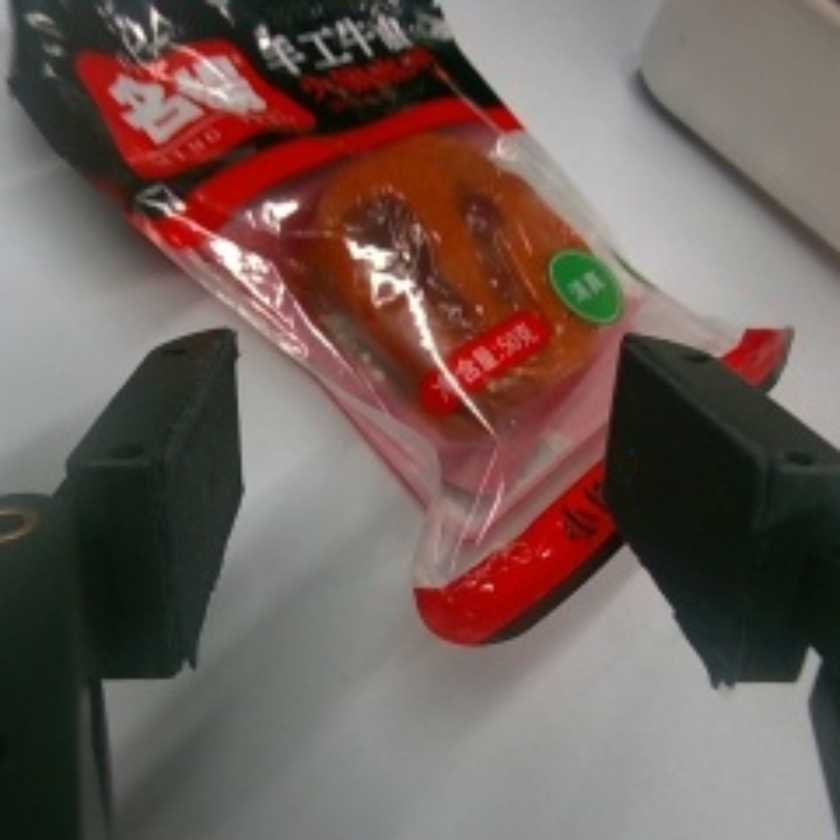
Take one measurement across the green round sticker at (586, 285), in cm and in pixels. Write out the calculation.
Real size ~ 1.7 cm
Edges: (556, 255), (618, 317)
Size in the image = sqrt((618 - 556)**2 + (317 - 255)**2) = 88 px
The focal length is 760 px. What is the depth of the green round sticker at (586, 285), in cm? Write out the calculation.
Depth = focal length * real size / size in the image = 760 * 1.7 / 88 = 14.7 cm
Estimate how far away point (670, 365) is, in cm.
8.1
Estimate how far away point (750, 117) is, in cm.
21.0
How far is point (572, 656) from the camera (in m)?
0.130
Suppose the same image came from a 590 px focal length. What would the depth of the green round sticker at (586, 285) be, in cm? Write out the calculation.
Depth = focal length * real size / size in the image = 590 * 1.7 / 88 = 11.4 cm
